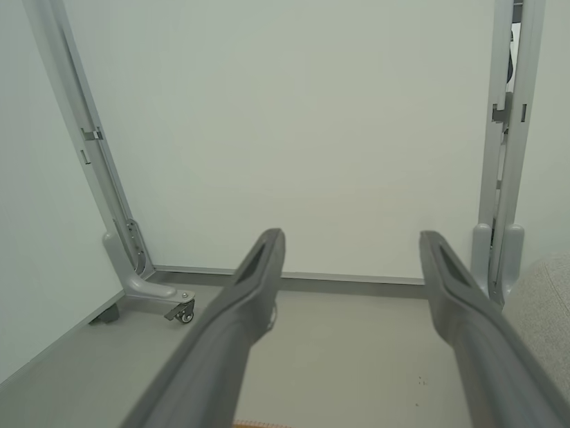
Measured from the camera, the spot at (244, 41) is 74.3 cm away.
Of the two, the spot at (104, 163) and the spot at (351, 347), the farther is the spot at (104, 163).
The distance between the lens and the spot at (39, 302) is 81.0 cm.
The camera is separated from the spot at (560, 5) by 51.3 cm.
The image puts the spot at (204, 75) at a depth of 80.8 cm.
The estimated distance from the spot at (39, 302) to the spot at (515, 87) is 109.4 cm.
The depth of the spot at (515, 87) is 59.1 cm.
Measured point to point, the spot at (104, 163) and the spot at (351, 347) are 80.0 cm apart.
